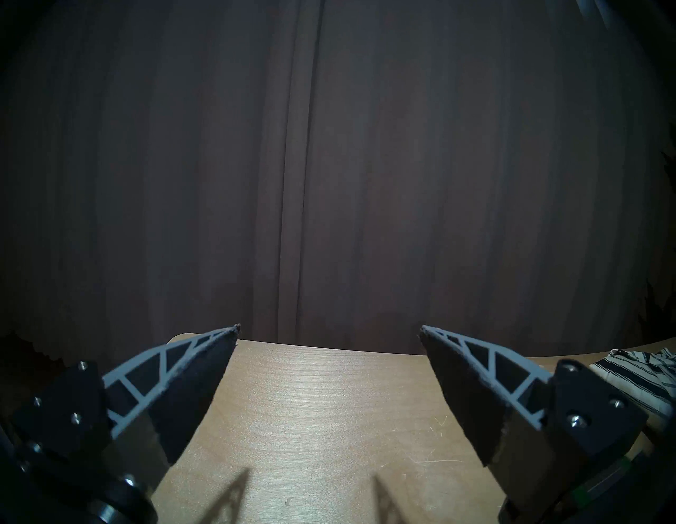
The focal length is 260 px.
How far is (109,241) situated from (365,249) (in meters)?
0.930

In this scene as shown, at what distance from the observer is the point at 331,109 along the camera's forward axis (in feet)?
2.409

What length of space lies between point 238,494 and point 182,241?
84.2 cm

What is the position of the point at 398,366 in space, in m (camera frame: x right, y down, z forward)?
(0.082, 0.133, 0.317)

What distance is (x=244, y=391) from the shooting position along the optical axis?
0.248 metres

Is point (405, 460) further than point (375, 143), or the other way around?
point (375, 143)

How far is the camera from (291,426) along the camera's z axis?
214mm

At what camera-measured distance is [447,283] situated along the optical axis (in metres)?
0.844

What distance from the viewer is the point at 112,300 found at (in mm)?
886

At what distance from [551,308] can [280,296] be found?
991 mm

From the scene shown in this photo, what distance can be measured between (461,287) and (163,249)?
1026mm

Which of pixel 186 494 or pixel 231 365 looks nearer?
pixel 186 494

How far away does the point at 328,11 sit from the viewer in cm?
66.3

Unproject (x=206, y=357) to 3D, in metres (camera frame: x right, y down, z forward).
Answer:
(-0.043, 0.033, 0.083)

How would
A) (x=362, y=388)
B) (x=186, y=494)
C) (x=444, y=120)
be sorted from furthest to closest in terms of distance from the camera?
(x=444, y=120)
(x=362, y=388)
(x=186, y=494)

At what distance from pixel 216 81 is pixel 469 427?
973 mm

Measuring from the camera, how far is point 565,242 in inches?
31.08

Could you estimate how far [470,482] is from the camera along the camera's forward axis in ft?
0.539

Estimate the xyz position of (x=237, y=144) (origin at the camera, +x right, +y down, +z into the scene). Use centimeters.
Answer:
(-29.7, -35.8, 75.6)

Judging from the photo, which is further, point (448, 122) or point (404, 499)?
point (448, 122)

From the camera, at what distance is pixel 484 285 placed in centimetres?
84.0

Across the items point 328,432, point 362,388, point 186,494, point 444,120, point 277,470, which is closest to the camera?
point 186,494

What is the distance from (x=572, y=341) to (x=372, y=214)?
97.2 cm
